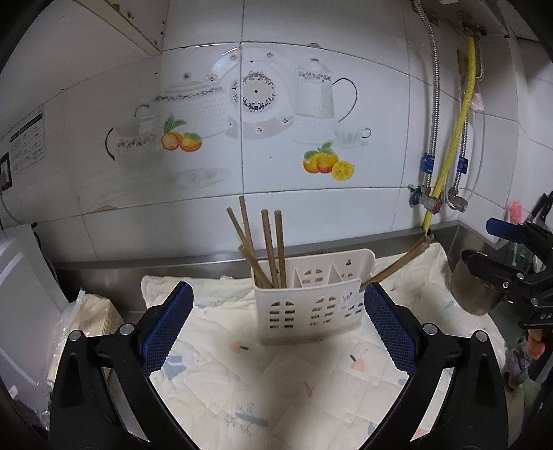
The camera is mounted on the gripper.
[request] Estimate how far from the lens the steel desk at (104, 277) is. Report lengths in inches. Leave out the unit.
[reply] 12.4
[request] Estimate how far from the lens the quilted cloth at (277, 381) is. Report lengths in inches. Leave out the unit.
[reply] 10.2
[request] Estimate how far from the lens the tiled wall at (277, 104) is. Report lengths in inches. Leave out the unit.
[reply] 11.3
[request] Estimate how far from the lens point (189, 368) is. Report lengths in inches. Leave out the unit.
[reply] 10.3
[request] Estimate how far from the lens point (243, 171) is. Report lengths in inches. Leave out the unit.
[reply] 12.8
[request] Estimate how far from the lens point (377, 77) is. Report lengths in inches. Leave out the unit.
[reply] 11.4
